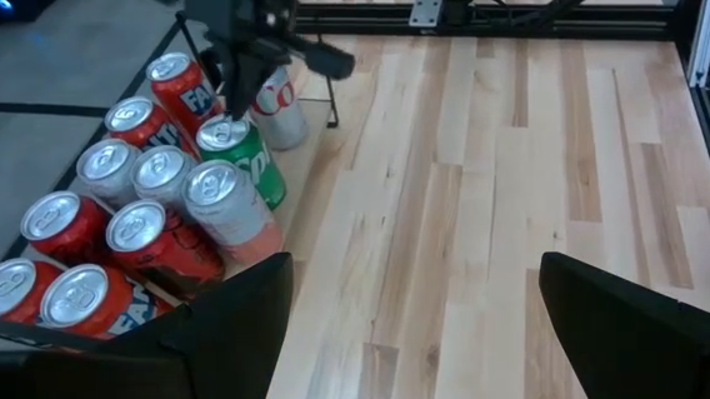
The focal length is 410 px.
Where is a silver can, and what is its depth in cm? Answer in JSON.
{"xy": [105, 163], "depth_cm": 40.9}
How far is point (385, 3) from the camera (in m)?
0.803
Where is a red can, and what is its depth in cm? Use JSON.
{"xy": [160, 247], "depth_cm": 35.9}
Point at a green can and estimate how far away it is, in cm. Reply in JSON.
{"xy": [230, 141], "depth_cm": 40.9}
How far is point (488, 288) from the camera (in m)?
0.464
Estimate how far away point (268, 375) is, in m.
0.090
